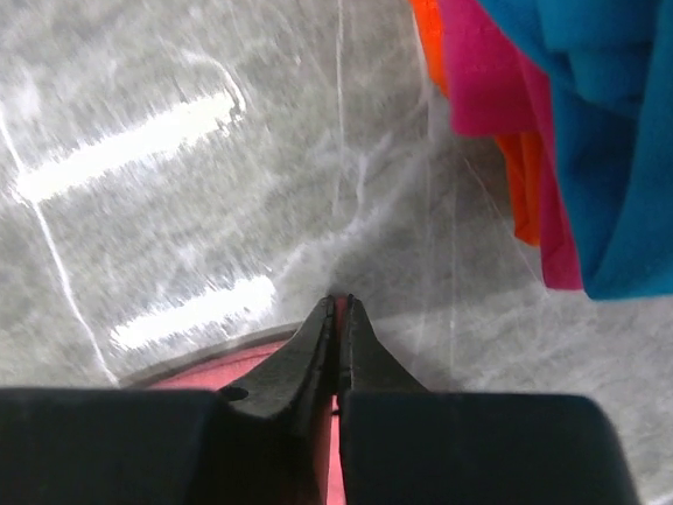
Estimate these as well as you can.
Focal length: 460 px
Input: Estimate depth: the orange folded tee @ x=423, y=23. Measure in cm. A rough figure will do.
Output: 11 cm
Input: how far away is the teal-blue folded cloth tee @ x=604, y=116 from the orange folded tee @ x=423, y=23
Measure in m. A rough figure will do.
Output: 0.06 m
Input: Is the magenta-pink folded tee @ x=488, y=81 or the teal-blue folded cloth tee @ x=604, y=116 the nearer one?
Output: the teal-blue folded cloth tee
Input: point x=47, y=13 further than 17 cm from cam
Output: no
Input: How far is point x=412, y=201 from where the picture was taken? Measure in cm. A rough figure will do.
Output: 14 cm
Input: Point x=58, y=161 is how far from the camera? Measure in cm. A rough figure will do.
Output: 13 cm
